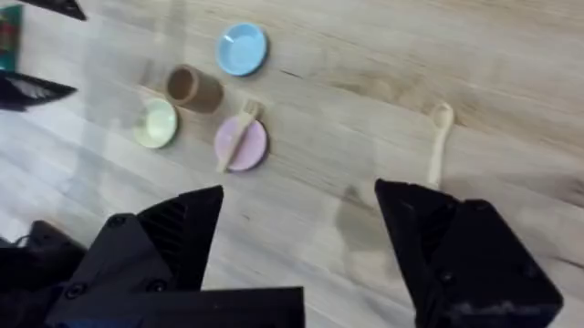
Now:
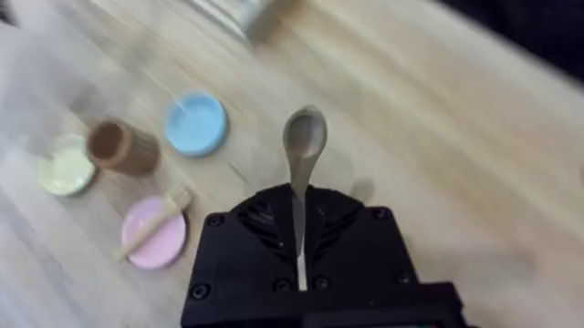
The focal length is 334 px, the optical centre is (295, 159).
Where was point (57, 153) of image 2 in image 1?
[146, 115]
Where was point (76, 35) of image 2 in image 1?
[121, 25]
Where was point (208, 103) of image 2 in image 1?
[246, 28]
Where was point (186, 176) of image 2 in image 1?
[249, 93]
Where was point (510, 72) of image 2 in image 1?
out of view
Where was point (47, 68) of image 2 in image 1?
[110, 60]
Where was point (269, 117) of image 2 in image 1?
[299, 20]
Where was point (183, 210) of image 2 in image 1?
[257, 118]
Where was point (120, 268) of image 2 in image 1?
[225, 181]
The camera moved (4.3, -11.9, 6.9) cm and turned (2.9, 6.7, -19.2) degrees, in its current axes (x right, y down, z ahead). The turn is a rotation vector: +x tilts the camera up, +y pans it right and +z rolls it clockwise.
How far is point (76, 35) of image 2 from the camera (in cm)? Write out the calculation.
Same point in image 1: (121, 25)
Lens distortion: small
Without the rotation = (121, 25) rotated by (-2.9, -6.7, 19.2) degrees = (128, -21)
Disparity in y = -21 - 35 = -56 px
Pixels from centre = -21 - 159 = -180 px
Depth = (focal length * move down - pixels from centre * move ahead) / disparity = (334 * (-11.9) - (-180) * 6.9) / (-56) = (-3974.6 - (-1242)) / (-56) = -2732.6 / (-56) = 48.8 cm
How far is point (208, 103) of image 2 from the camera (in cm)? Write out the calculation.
Same point in image 1: (246, 28)
Lens distortion: small
Without the rotation = (246, 28) rotated by (-2.9, -6.7, 19.2) degrees = (251, 30)
Disparity in y = 30 - 103 = -73 px
Pixels from centre = 30 - 159 = -129 px
Depth = (focal length * move down - pixels from centre * move ahead) / disparity = (334 * (-11.9) - (-129) * 6.9) / (-73) = (-3974.6 - (-890.1)) / (-73) = -3084.5 / (-73) = 42.3 cm
